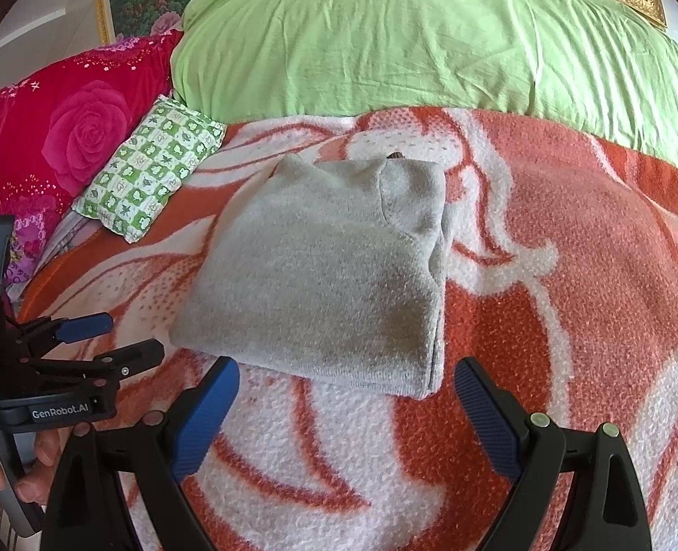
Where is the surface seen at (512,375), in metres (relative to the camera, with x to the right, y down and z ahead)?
(0.128, 0.073, 0.176)

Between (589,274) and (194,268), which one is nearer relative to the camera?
(589,274)

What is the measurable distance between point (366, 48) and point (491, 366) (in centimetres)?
48.5

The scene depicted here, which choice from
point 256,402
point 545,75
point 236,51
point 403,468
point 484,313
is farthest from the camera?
point 236,51

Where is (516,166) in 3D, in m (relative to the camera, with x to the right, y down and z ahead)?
(0.256, -0.159, 0.340)

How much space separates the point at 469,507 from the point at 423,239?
20.1 centimetres

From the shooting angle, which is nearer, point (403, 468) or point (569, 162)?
point (403, 468)

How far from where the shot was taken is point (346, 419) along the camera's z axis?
7.27 inches

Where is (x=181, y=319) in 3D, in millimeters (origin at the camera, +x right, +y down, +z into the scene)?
(-140, 38, 227)

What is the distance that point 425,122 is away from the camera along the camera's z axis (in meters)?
0.430

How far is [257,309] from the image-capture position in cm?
20.6

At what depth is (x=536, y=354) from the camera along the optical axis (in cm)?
17.9

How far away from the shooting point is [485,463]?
0.137 m

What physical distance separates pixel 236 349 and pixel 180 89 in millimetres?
670

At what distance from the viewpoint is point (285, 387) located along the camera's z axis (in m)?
0.209

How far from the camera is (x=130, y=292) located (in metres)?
0.337

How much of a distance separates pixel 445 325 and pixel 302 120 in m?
0.472

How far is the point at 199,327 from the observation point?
216mm

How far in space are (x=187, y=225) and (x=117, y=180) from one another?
22.8cm

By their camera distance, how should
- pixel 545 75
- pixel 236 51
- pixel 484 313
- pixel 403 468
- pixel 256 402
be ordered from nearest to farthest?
pixel 403 468
pixel 256 402
pixel 484 313
pixel 545 75
pixel 236 51

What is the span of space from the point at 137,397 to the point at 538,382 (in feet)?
1.141

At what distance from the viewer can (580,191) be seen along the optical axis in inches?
10.91

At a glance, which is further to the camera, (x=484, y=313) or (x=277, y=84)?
(x=277, y=84)
